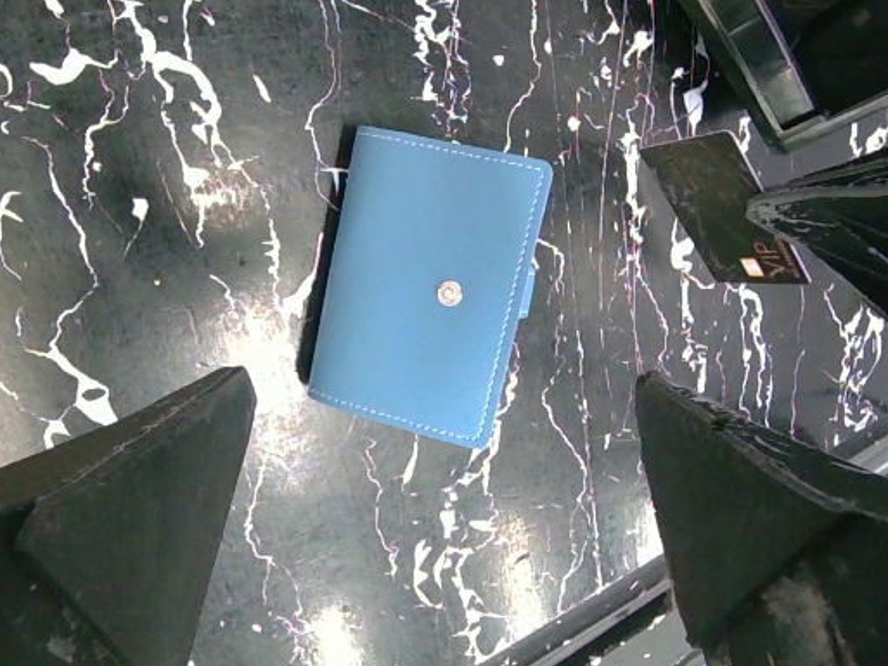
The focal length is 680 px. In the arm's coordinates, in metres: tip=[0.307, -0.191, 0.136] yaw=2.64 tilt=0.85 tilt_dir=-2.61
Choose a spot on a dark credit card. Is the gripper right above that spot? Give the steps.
Dark credit card: at (708, 184)
Going straight down, the gripper lands at: (275, 297)
Error right in the picture ≈ 0.192 m
Error up in the picture ≈ 0.044 m
Picture right, in the arm's axes = (cos(yaw), sin(yaw)) = (cos(2.64), sin(2.64)) = (-0.877, 0.481)
Picture up, in the arm's axes = (-sin(yaw), cos(yaw)) = (-0.481, -0.877)
Move = error right × picture right + error up × picture up = 0.192 × (-0.877, 0.481) + 0.044 × (-0.481, -0.877) = (-0.190, 0.054) m
Goal = tip + move = (0.307, -0.191) + (-0.190, 0.054) = (0.117, -0.137) m
Distance to move = √((-0.190)² + 0.054²) = 0.198 m
Lined up (within 0.02 m)? 0.198 ≥ 0.02, so no
